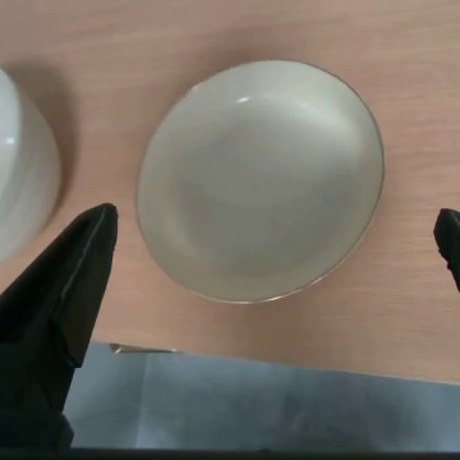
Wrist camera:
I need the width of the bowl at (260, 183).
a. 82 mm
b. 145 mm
b. 145 mm
